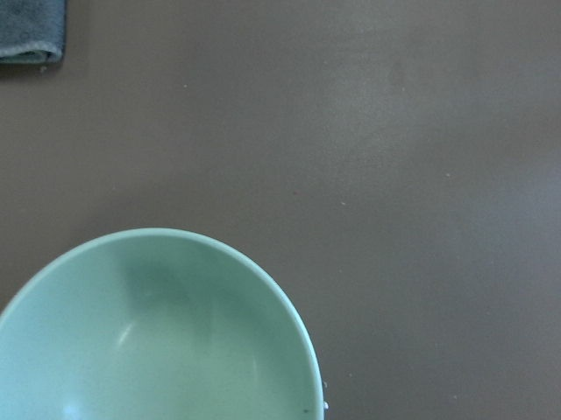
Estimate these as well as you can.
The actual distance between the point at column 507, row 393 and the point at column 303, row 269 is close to 5 inches.
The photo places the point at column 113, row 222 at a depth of 10 inches.
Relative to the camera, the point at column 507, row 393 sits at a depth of 9 inches.
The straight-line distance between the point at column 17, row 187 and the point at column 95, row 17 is 5 inches.
